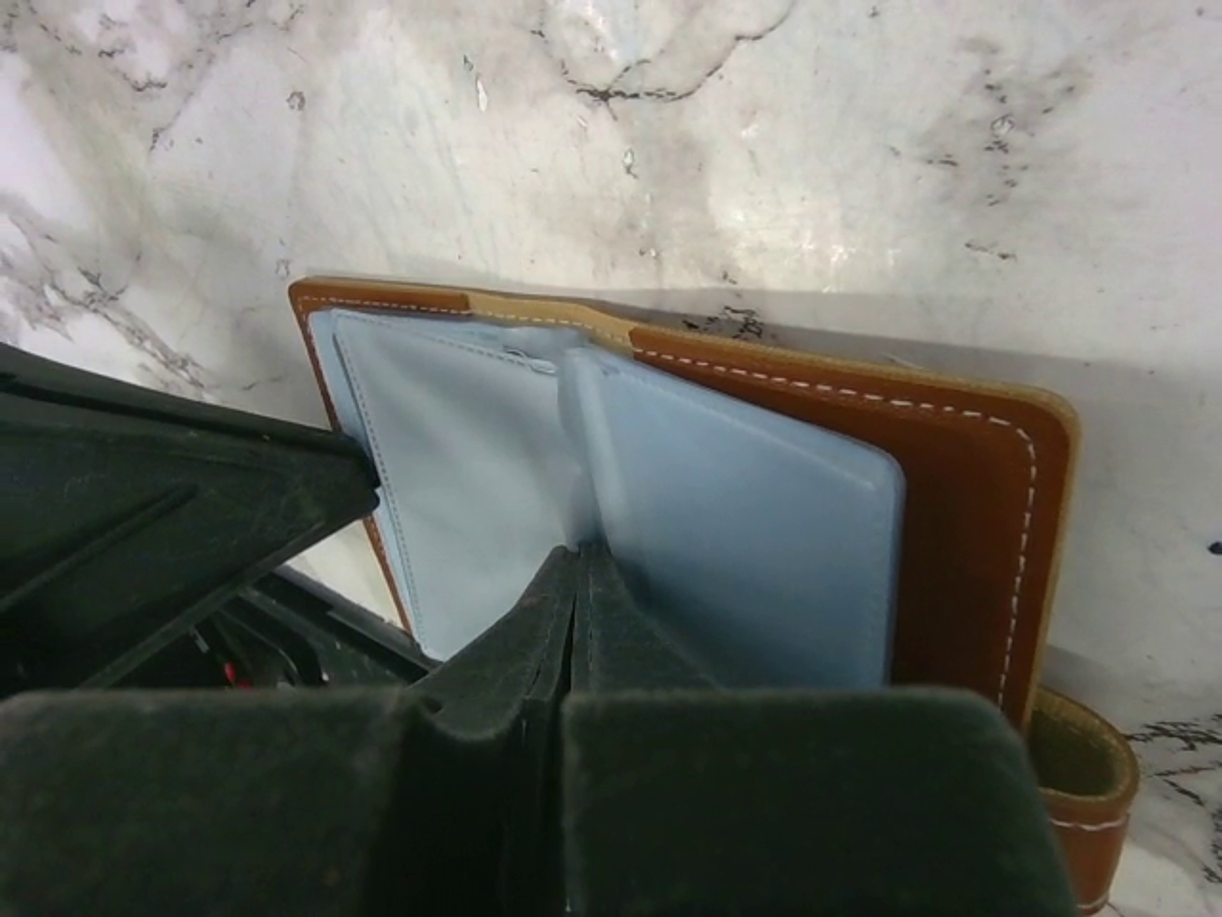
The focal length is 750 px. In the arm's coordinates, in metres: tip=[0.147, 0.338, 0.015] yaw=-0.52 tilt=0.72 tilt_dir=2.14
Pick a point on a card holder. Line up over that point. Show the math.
Card holder: pixel (516, 440)
Spot straight below the gripper: (601, 548)
Offset right in the image ≈ -0.012 m
Offset up in the image ≈ 0.025 m
Image right, in the arm's axes = (cos(yaw), sin(yaw)) = (cos(-0.52), sin(-0.52)) = (0.868, -0.497)
Image up, in the arm's axes = (-sin(yaw), cos(yaw)) = (0.497, 0.868)
Move = offset right · image right + offset up · image up = -0.012 · (0.868, -0.497) + 0.025 · (0.497, 0.868) = (0.002, 0.028) m
New position = tip + move = (0.147, 0.338) + (0.002, 0.028) = (0.149, 0.366) m
Length of the move = √(0.002² + 0.028²) = 0.028 m
Already lined up (within 0.02 m)? 0.028 ≥ 0.02, so no
